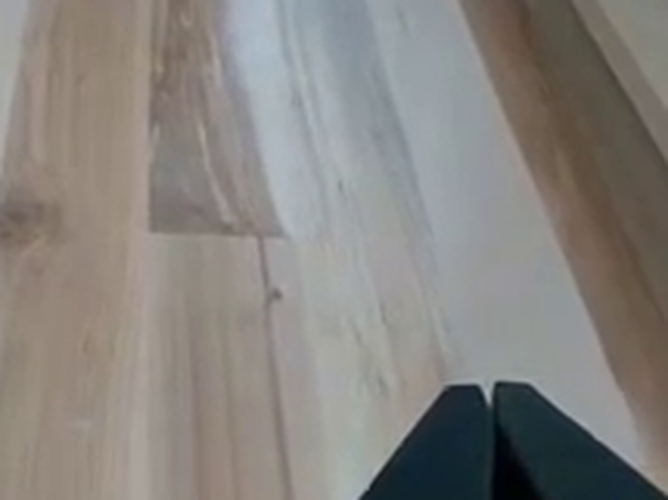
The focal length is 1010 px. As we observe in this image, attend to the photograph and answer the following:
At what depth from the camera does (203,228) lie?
30.4cm

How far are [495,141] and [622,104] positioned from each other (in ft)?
0.23

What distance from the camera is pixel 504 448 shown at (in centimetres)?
8.6

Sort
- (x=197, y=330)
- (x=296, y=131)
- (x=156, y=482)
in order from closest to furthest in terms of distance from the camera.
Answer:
(x=156, y=482), (x=197, y=330), (x=296, y=131)

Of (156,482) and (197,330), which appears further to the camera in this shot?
(197,330)

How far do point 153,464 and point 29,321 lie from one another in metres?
0.06

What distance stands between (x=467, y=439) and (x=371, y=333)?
0.638 ft

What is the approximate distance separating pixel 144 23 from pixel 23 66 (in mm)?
54

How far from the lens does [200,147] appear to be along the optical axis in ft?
1.09

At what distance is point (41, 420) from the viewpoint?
242mm

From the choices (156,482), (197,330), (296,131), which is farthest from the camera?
(296,131)

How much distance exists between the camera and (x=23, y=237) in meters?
0.29

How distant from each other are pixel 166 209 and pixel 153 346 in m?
0.06

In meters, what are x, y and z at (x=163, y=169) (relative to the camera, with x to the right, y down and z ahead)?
(-0.053, -0.025, 0.320)

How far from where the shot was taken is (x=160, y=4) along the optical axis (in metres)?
0.39

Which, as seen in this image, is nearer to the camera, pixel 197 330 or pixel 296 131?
pixel 197 330

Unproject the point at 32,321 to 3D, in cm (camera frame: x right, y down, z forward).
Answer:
(-7.8, 1.9, 26.5)

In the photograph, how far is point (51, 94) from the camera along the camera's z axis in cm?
33.8

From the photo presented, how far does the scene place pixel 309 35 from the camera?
1.300 ft

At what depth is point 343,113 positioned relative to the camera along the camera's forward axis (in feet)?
1.19

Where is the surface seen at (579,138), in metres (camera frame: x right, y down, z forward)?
(0.093, -0.042, 0.379)

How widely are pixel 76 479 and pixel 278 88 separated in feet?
0.58
